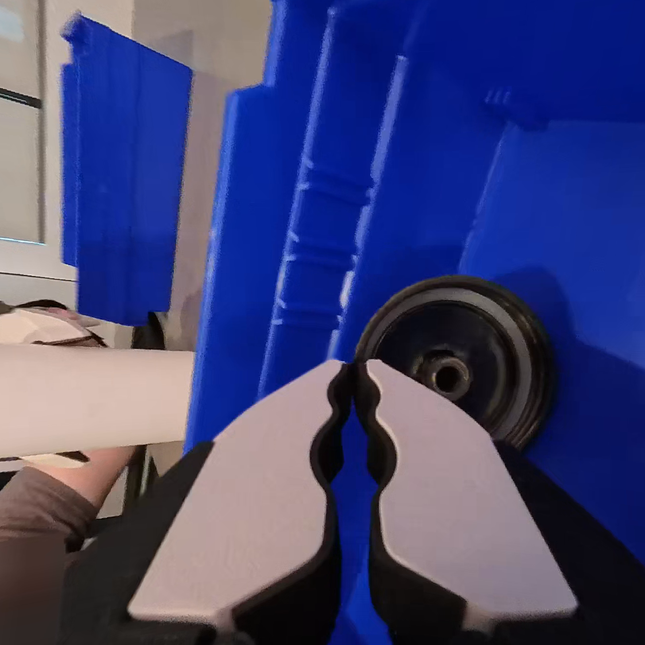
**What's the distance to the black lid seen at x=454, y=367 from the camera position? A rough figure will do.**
0.14 metres from the camera.

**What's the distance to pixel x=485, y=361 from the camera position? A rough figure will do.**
0.14 metres from the camera.

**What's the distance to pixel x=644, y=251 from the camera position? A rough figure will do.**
0.14 metres from the camera.

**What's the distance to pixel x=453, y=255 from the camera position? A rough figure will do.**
0.19 metres from the camera.

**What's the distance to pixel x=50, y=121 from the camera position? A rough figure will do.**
2.71 metres from the camera.

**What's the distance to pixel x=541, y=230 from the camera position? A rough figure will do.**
0.17 metres from the camera.

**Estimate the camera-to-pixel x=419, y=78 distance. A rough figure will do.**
0.16 metres from the camera.

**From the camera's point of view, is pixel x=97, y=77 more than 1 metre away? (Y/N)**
N

